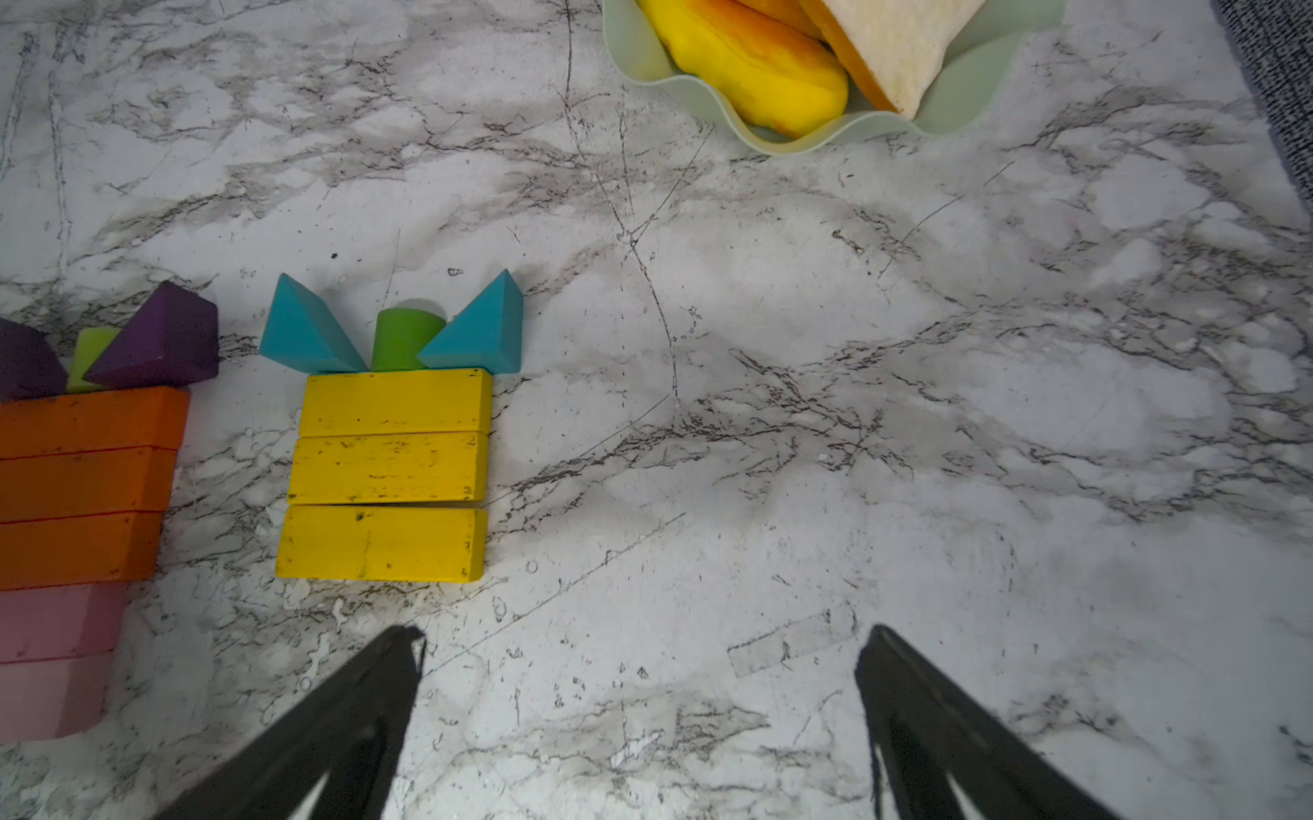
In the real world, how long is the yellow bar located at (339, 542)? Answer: 95 mm
